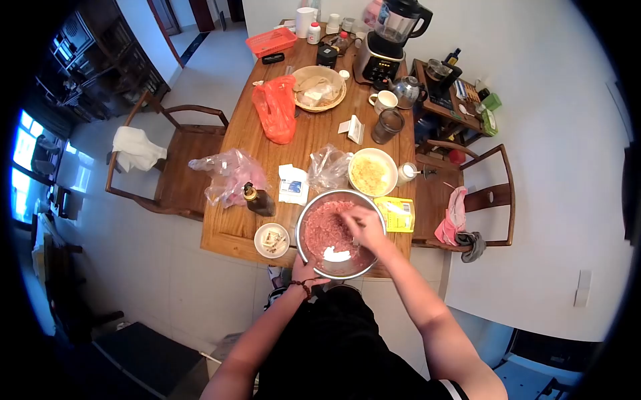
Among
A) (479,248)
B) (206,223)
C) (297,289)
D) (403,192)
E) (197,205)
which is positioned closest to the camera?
(297,289)

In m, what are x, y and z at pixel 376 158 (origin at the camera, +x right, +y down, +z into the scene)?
(0.188, -0.137, 0.741)

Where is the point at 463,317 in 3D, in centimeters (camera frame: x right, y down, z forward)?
(99.4, 88.4, 103.7)

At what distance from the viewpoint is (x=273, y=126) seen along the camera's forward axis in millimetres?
679

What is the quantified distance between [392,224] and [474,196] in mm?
751

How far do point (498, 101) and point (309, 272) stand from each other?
1.602 meters

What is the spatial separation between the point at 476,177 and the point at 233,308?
2113mm

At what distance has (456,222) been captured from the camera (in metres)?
1.092

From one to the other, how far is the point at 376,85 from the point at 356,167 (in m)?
0.413

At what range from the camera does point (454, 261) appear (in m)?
1.335

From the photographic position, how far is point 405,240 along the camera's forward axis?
72.4 centimetres

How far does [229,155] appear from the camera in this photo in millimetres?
533

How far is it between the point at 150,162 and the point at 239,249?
703 mm

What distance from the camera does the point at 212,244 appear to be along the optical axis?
2.137 feet

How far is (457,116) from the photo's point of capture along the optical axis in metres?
1.047

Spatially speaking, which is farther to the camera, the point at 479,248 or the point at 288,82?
the point at 479,248

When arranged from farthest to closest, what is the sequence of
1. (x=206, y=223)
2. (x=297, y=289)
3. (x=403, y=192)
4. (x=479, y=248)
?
1. (x=479, y=248)
2. (x=403, y=192)
3. (x=206, y=223)
4. (x=297, y=289)

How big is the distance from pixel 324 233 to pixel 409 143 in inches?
20.63

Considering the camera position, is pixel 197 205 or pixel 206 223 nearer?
pixel 206 223

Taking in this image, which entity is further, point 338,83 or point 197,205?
point 197,205

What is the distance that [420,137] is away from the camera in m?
1.584

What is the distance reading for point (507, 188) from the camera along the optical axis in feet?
2.581

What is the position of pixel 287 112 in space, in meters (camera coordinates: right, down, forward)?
(-0.137, -0.299, 0.692)
